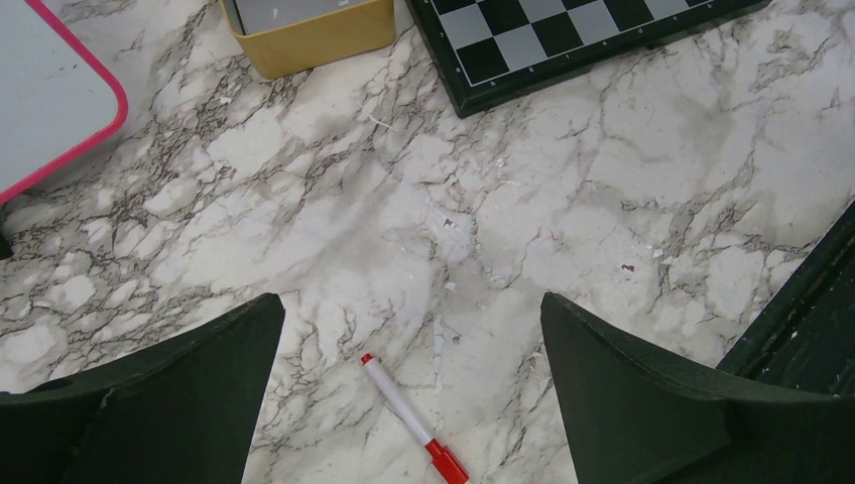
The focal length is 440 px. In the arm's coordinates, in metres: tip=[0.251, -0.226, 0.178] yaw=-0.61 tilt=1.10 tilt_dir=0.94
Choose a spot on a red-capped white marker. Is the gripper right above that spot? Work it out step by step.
Red-capped white marker: pixel (447, 464)
Where the gripper would land: (411, 327)
Error right in the picture ≈ 0.023 m
Error up in the picture ≈ -0.089 m
Picture right, in the arm's axes = (cos(yaw), sin(yaw)) = (cos(-0.61), sin(-0.61)) = (0.820, -0.573)
Picture up, in the arm's axes = (-sin(yaw), cos(yaw)) = (0.573, 0.820)
Move = error right * picture right + error up * picture up = 0.023 * (0.820, -0.573) + (-0.089) * (0.573, 0.820) = (-0.032, -0.086) m
Goal = tip + move = (0.251, -0.226) + (-0.032, -0.086) = (0.219, -0.312) m
Length of the move = sqrt((-0.032)^2 + (-0.086)^2) = 0.092 m
Lined up (within 0.02 m)? 0.092 >= 0.02, so no
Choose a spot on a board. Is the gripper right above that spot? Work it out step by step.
Board: pixel (508, 45)
Where the gripper would land: (411, 327)
Error right in the picture ≈ 0.072 m
Error up in the picture ≈ 0.209 m
Picture right, in the arm's axes = (cos(yaw), sin(yaw)) = (cos(-0.61), sin(-0.61)) = (0.820, -0.573)
Picture up, in the arm's axes = (-sin(yaw), cos(yaw)) = (0.573, 0.820)
Move = error right * picture right + error up * picture up = 0.072 * (0.820, -0.573) + 0.209 * (0.573, 0.820) = (0.179, 0.130) m
Goal = tip + move = (0.251, -0.226) + (0.179, 0.130) = (0.430, -0.096) m
Length of the move = sqrt(0.179^2 + 0.130^2) = 0.221 m
Lined up (within 0.02 m)? 0.221 >= 0.02, so no
